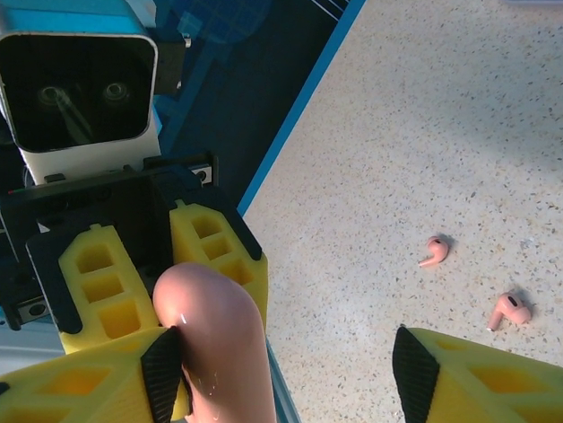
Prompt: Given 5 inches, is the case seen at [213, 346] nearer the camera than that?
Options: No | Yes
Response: Yes

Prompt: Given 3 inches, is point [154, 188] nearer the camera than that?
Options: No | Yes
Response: No

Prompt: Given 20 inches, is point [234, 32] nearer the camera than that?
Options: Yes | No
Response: No

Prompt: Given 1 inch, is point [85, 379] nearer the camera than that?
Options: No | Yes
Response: No

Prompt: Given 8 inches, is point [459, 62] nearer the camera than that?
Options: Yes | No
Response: No

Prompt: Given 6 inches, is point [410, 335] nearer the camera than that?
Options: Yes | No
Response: Yes

